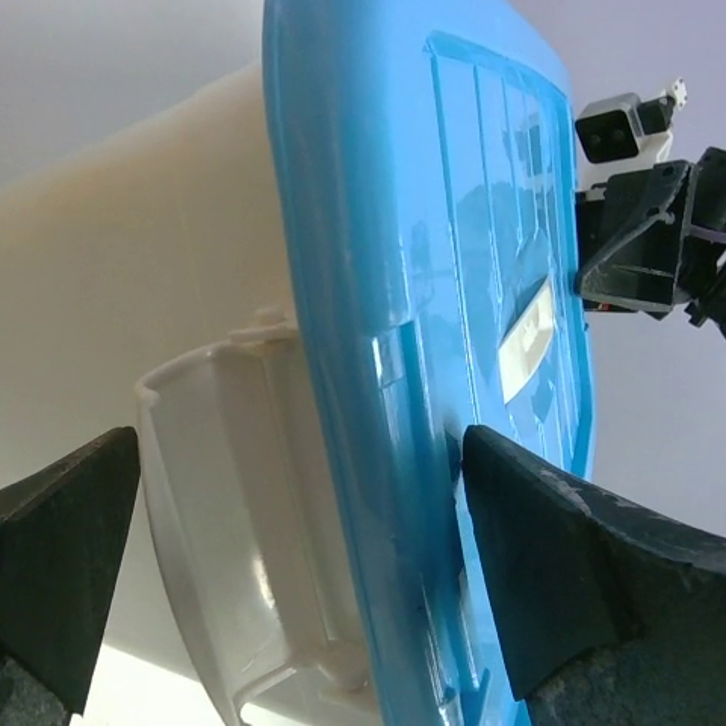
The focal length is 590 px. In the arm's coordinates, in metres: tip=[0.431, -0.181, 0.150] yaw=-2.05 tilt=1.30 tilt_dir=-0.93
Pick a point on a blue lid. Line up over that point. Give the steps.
Blue lid: at (421, 127)
Spot straight below the gripper: (30, 447)
Offset right in the image ~ -0.020 m, ignoring height (the point only appears right of the landing spot because of the viewpoint)
Offset up in the image ~ 0.061 m
Image right, in the arm's axes = (cos(yaw), sin(yaw)) = (cos(-2.05), sin(-2.05)) = (-0.461, -0.887)
Image up, in the arm's axes = (-sin(yaw), cos(yaw)) = (0.887, -0.461)
Move = offset right * image right + offset up * image up = -0.020 * (-0.461, -0.887) + 0.061 * (0.887, -0.461) = (0.063, -0.010) m
Target = tip + move = (0.431, -0.181) + (0.063, -0.010) = (0.494, -0.191) m
Distance to move = sqrt(0.063**2 + (-0.010)**2) = 0.064 m
Lined up already (within 0.02 m)? 0.064 >= 0.02, so no
